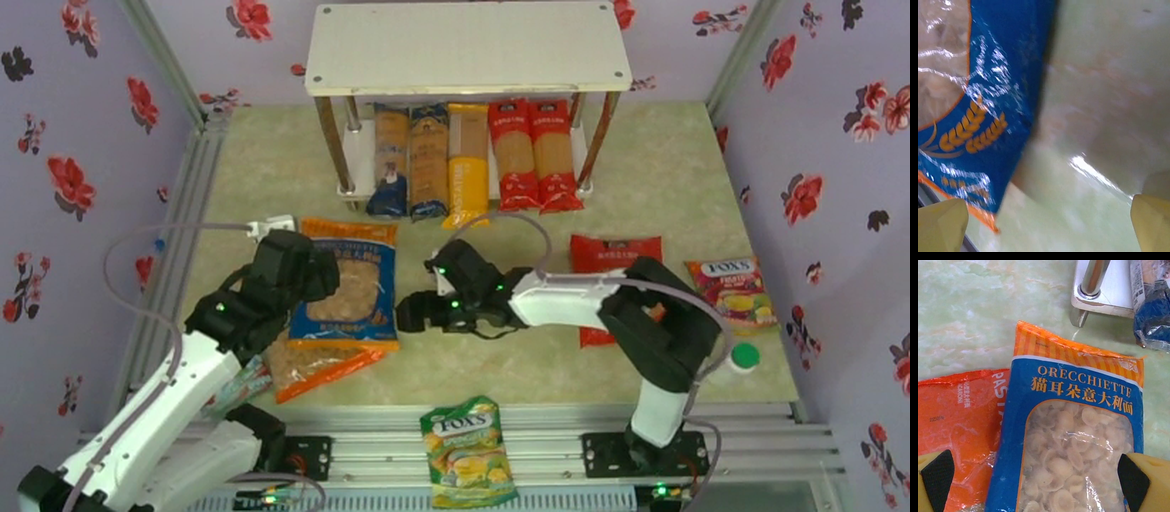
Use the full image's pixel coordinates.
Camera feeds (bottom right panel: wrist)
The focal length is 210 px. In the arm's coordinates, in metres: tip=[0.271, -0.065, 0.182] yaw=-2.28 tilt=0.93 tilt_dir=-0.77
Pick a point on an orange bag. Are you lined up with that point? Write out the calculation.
Orange bag: at (952, 417)
Going straight down, the gripper lands at: (1027, 463)
Error right in the image ≈ -0.083 m
Error up in the image ≈ 0.047 m
Image right, in the arm's axes = (cos(yaw), sin(yaw)) = (cos(-2.28), sin(-2.28)) = (-0.651, -0.759)
Image up, in the arm's axes = (-sin(yaw), cos(yaw)) = (0.759, -0.651)
Move = error right * image right + error up * image up = -0.083 * (-0.651, -0.759) + 0.047 * (0.759, -0.651) = (0.090, 0.032) m
Goal = tip + move = (0.271, -0.065) + (0.090, 0.032) = (0.361, -0.033) m
Length of the move = sqrt(0.090^2 + 0.032^2) = 0.096 m
Lined up (within 0.02 m)? 0.096 >= 0.02, so no
